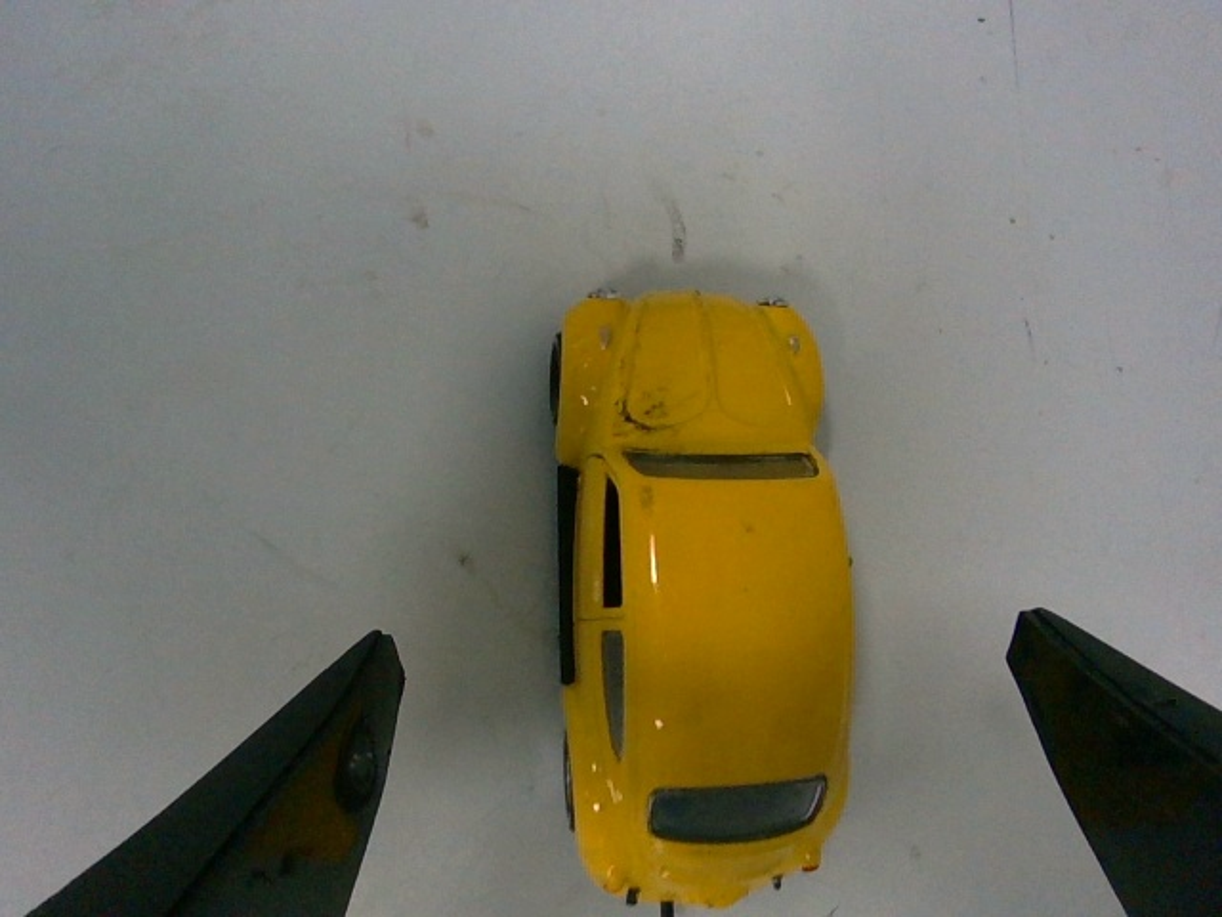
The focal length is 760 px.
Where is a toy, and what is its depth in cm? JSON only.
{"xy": [707, 597], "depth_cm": 9.9}
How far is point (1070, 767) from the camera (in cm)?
8.9
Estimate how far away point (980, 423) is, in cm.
16.5
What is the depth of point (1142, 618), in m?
0.166
